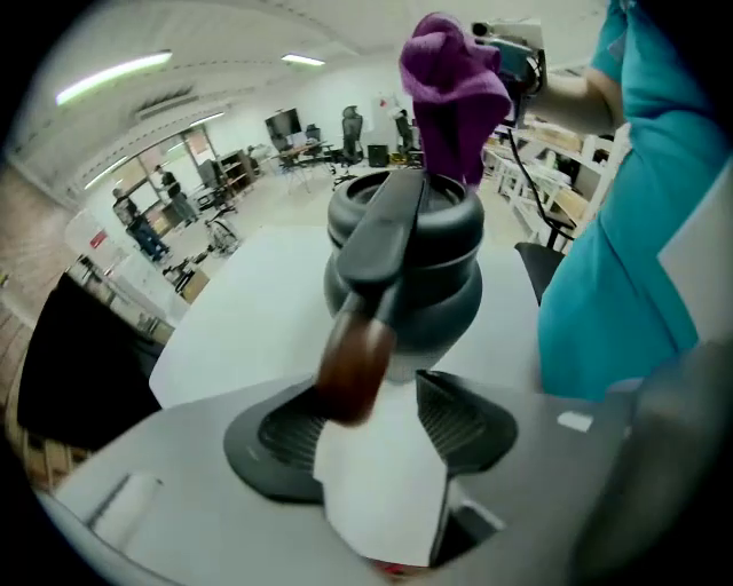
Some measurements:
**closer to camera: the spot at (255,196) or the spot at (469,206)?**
the spot at (469,206)

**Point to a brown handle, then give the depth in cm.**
(355,355), 6.9 cm

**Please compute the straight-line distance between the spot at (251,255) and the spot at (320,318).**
~31.5 cm

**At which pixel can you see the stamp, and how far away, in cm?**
no stamp in this image

